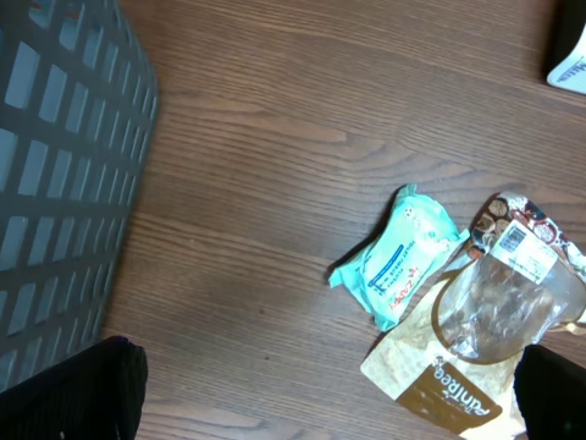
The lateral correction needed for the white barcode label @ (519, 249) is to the right.
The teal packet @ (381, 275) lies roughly 263 millimeters from the fingertips.
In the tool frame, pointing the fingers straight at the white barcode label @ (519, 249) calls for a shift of 173 millimeters right and 108 millimeters down.
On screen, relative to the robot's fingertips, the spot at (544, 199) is higher.
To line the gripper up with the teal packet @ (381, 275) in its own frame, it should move 48 millimeters right and 126 millimeters down.
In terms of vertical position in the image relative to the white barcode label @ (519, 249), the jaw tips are further down.
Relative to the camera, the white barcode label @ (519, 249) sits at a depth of 357 millimeters.
